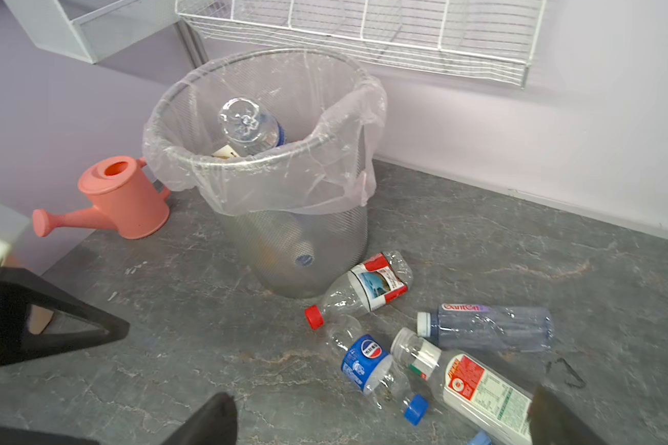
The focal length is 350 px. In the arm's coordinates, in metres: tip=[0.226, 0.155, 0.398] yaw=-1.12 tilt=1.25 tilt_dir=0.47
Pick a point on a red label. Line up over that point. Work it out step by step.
Red label: pixel (467, 371)
Where the gripper would land: below the image
Offset right in the image: about 0.085 m
Offset up in the image: about 0.136 m
Image right, in the arm's axes = (cos(yaw), sin(yaw)) = (cos(-1.12), sin(-1.12)) = (0.436, -0.900)
Image up, in the arm's axes = (-sin(yaw), cos(yaw)) = (0.900, 0.436)
Move = offset right * image right + offset up * image up = 0.085 * (0.436, -0.900) + 0.136 * (0.900, 0.436) = (0.159, -0.017) m
Target = tip + move = (0.226, 0.155) + (0.159, -0.017) = (0.385, 0.138) m
Distance to move = sqrt(0.159^2 + (-0.017)^2) = 0.160 m
Lined up before moving (within 0.02 m)? 0.160 >= 0.02, so no
